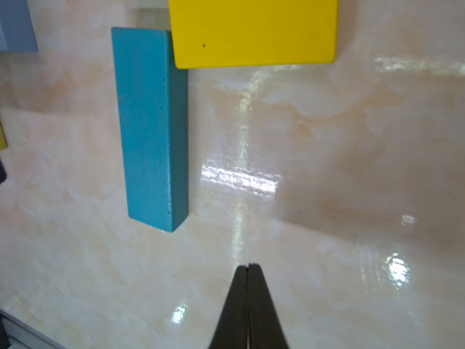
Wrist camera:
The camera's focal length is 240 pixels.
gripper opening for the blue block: 1.3 inches.
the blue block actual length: 3.5 inches.
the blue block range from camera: 4.4 inches.
